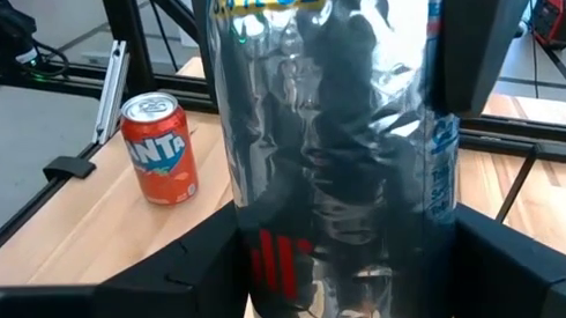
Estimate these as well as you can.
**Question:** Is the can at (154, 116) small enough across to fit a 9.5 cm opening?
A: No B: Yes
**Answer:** B: Yes

